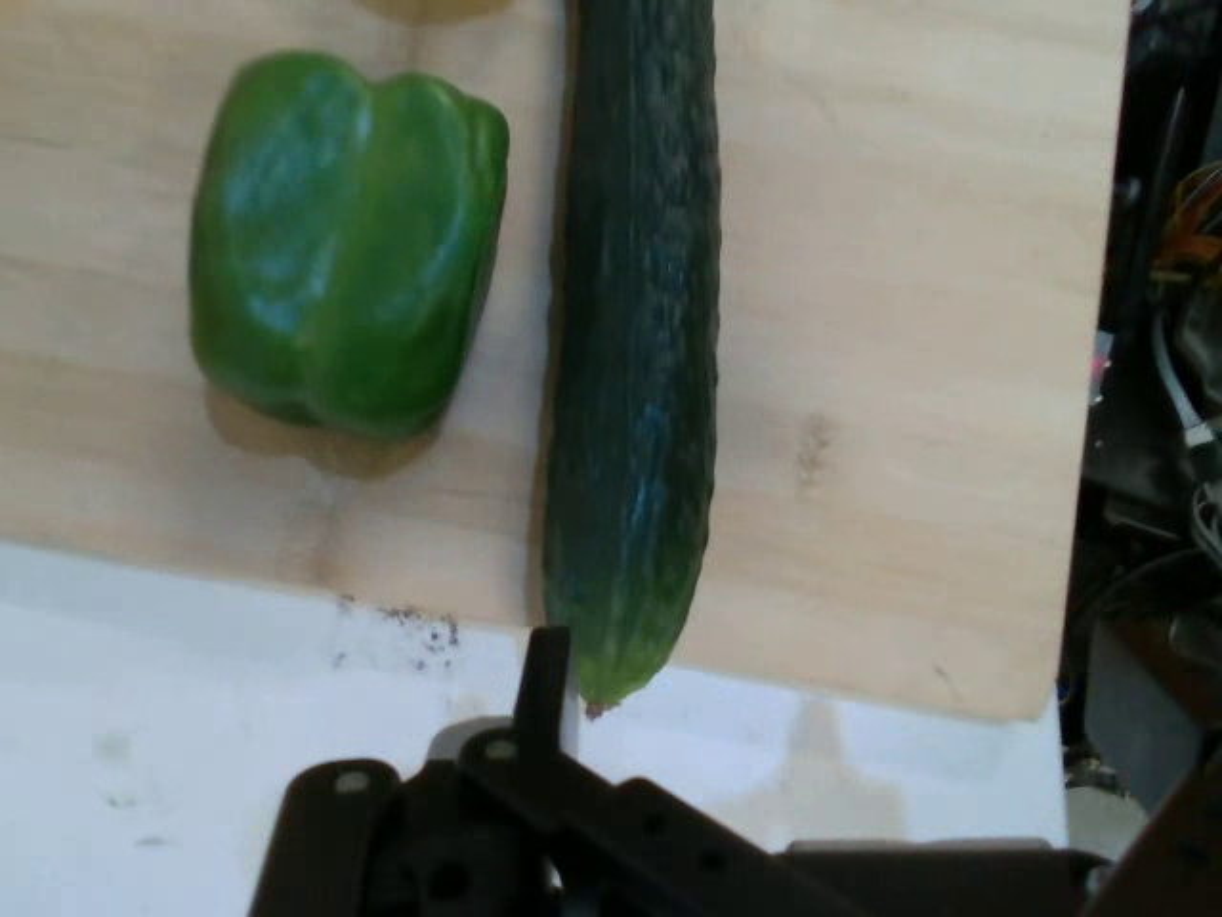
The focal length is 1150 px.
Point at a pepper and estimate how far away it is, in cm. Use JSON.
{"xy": [346, 237], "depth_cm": 24.0}
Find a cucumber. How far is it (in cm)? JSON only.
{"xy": [634, 344], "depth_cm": 25.1}
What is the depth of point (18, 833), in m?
0.288
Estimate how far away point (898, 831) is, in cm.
29.9
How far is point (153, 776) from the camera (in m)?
0.292
